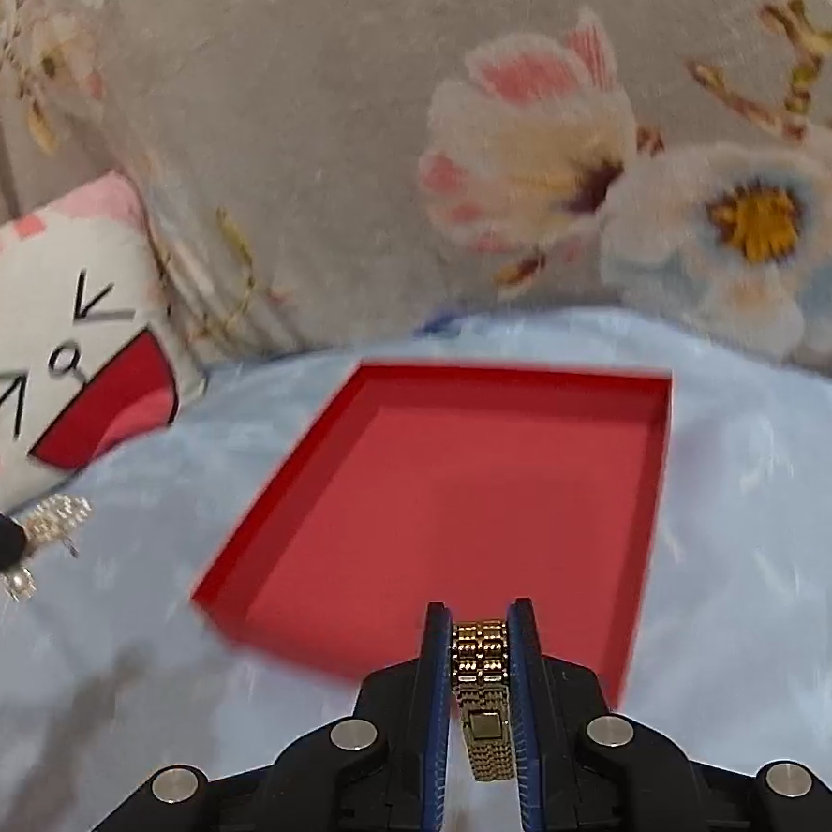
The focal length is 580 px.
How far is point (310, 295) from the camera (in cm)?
54.3
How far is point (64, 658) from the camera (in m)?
0.323
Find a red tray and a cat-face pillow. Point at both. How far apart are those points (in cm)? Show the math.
Red tray: pixel (472, 489), depth ≈ 39.5 cm
Cat-face pillow: pixel (40, 346), depth ≈ 45.8 cm
Gap in the image plane ≈ 46.7 cm
Depth gap = 45.8 - 39.5 = 6.3 cm
Total distance = √(gap in the image plane² + depth gap²) = √(46.7² + 6.3²) = 47.1 cm
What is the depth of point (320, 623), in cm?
33.5
